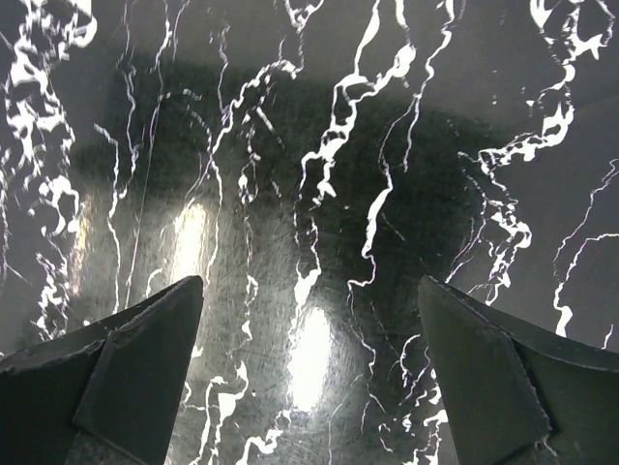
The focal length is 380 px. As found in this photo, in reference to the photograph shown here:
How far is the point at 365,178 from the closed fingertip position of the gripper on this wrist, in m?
0.125

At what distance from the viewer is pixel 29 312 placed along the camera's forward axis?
0.287 metres

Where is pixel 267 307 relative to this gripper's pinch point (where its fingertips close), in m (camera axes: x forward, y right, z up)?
(0.122, -0.031, -0.031)

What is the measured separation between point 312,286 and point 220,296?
68 mm

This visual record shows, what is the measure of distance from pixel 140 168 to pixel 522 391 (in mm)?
263

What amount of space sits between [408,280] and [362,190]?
0.069 meters

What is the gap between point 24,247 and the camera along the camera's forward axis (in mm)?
280

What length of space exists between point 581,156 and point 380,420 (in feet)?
0.741

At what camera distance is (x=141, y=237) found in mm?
272

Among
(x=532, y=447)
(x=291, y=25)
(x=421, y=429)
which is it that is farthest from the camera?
(x=421, y=429)

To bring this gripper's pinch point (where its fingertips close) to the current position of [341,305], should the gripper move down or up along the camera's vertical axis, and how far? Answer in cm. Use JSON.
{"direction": "down", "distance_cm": 2.9}

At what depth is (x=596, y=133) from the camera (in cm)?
23.9

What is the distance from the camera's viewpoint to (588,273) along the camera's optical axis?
250mm

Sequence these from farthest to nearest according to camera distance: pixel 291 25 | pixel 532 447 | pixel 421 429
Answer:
1. pixel 421 429
2. pixel 291 25
3. pixel 532 447

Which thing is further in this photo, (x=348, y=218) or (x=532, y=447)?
(x=348, y=218)

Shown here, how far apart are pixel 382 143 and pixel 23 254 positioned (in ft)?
0.902

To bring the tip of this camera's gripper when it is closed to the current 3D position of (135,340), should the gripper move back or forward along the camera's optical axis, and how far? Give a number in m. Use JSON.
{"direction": "back", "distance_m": 0.055}

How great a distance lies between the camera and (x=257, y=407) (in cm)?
28.2

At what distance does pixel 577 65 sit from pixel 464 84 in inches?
2.74

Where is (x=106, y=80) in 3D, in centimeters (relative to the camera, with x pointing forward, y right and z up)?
(25.9, -14.3, 10.7)

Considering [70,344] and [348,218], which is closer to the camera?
[70,344]

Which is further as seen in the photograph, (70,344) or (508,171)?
(508,171)

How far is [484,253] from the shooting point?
25.4 centimetres

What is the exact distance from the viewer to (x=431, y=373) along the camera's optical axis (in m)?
0.267

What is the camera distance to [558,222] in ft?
0.812

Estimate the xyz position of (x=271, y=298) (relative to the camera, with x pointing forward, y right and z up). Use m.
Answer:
(0.270, -0.030, -0.044)

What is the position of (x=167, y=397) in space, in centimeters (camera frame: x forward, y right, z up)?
(11.5, -4.4, -4.9)
